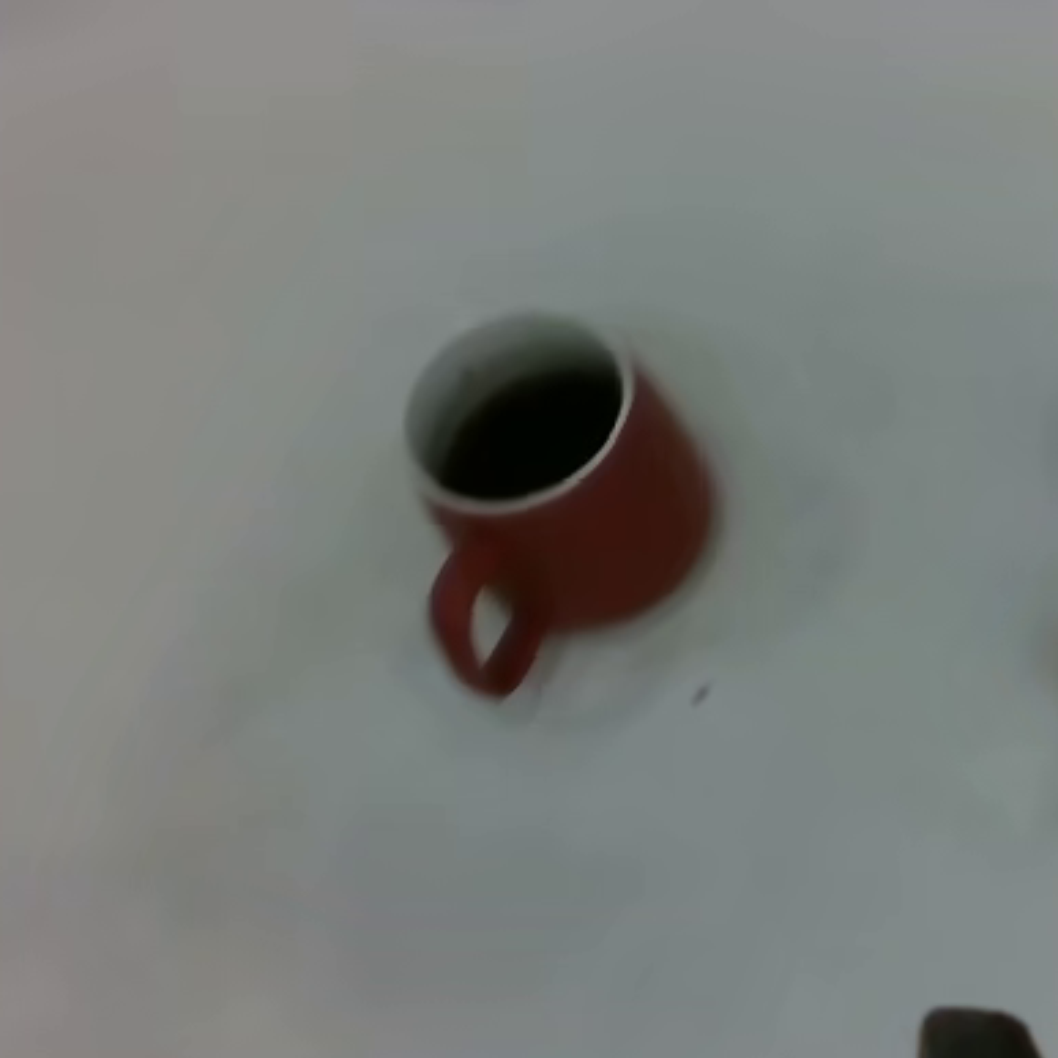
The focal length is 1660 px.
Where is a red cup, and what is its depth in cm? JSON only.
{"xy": [572, 504], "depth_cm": 50.9}
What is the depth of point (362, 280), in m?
0.674
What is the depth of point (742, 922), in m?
0.520
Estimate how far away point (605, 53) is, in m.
0.692
